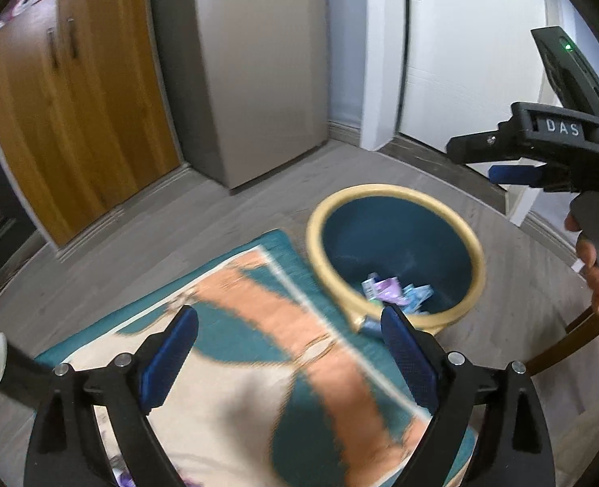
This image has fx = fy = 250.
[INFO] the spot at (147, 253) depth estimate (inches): 25.8
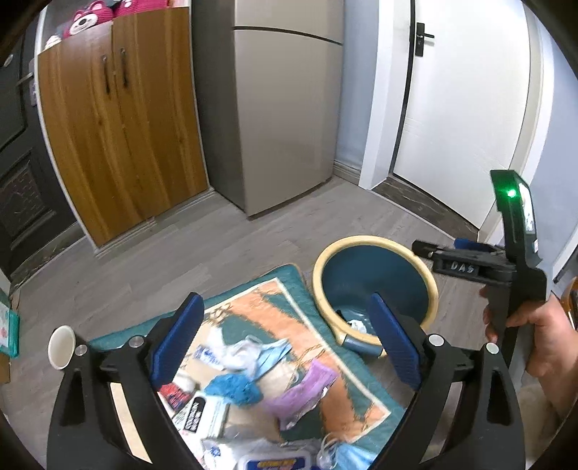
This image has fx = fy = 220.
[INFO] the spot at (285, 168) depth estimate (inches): 35.3
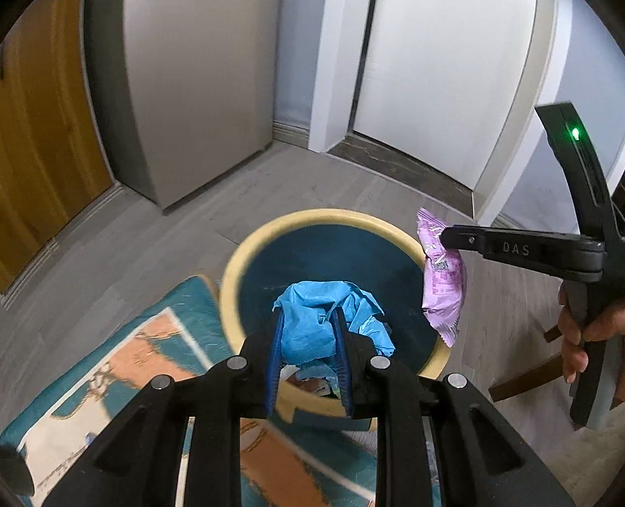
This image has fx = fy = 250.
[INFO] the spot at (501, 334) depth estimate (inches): 20.4
